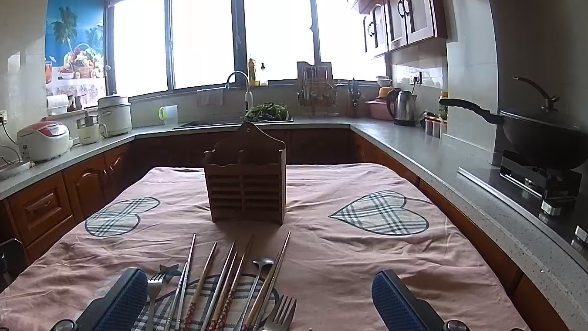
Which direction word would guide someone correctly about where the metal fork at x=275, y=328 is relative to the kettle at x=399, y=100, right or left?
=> left
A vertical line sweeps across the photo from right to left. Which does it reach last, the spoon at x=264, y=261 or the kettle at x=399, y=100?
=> the spoon
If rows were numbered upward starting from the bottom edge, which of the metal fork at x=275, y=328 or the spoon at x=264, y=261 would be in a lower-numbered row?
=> the metal fork
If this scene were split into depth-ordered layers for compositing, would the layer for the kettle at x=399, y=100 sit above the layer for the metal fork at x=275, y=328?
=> no
